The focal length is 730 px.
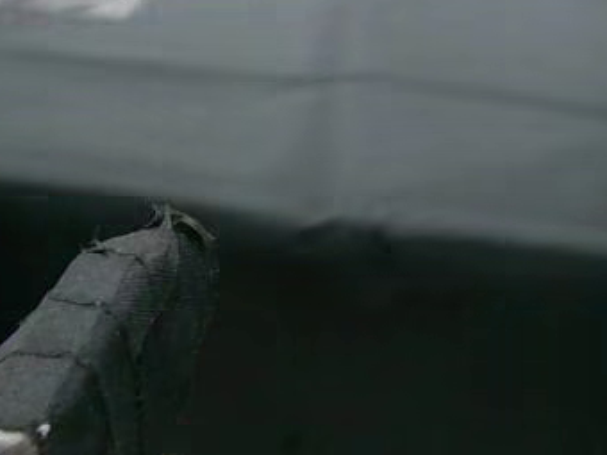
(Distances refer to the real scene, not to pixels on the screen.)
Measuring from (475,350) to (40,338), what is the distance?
0.167m

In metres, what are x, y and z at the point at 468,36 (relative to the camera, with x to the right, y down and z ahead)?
(0.069, -0.079, 0.293)

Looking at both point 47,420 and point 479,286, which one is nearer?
point 47,420

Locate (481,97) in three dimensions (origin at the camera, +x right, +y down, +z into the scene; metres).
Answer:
(0.064, -0.047, 0.256)

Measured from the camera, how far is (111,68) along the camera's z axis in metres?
0.262

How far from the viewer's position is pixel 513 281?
205 millimetres

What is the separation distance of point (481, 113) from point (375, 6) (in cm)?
8.9

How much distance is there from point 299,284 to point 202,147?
2.10 inches

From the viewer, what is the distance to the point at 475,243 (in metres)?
0.208

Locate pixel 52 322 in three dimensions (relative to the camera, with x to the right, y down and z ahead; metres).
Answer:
(-0.024, 0.009, 0.076)

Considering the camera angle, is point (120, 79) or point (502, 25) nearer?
point (120, 79)

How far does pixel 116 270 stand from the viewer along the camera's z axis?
8.3cm

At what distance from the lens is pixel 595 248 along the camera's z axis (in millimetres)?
202

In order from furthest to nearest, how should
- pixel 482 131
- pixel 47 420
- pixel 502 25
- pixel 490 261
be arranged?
pixel 502 25, pixel 482 131, pixel 490 261, pixel 47 420

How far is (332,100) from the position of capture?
25.0 centimetres

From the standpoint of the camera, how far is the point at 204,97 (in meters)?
0.250

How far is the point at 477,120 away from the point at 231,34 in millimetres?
102

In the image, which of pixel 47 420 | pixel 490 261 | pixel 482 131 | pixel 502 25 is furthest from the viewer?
pixel 502 25

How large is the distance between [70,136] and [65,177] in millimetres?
18

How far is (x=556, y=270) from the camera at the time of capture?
0.664ft

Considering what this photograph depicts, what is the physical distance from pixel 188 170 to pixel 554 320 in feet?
0.384

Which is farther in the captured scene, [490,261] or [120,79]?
[120,79]

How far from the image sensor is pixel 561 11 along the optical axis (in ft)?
1.046
